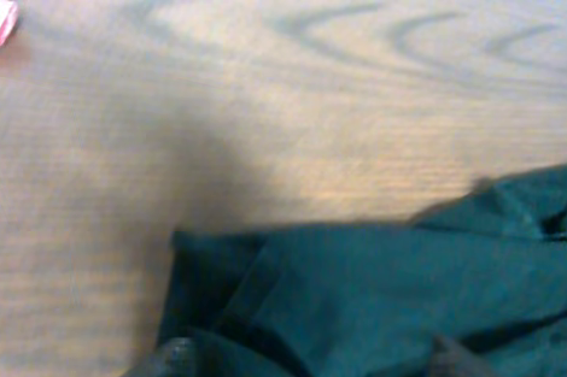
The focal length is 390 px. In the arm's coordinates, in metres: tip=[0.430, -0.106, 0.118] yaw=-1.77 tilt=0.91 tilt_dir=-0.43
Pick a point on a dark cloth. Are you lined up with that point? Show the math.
Dark cloth: pixel (537, 272)
Going straight down, the gripper lands at: (236, 373)
Offset right in the picture ≈ 0.208 m
Offset up in the picture ≈ 0.071 m
Picture right, in the arm's axes = (cos(yaw), sin(yaw)) = (cos(-1.77), sin(-1.77)) = (-0.198, -0.980)
Picture up, in the arm's axes = (-sin(yaw), cos(yaw)) = (0.980, -0.198)
Move = offset right × picture right + offset up × picture up = 0.208 × (-0.198, -0.980) + 0.071 × (0.980, -0.198) = (0.028, -0.218) m
Goal = tip + move = (0.430, -0.106) + (0.028, -0.218) = (0.458, -0.324) m
Length of the move = √(0.028² + (-0.218)²) = 0.220 m
Lined up (within 0.02 m)? 0.220 ≥ 0.02, so no
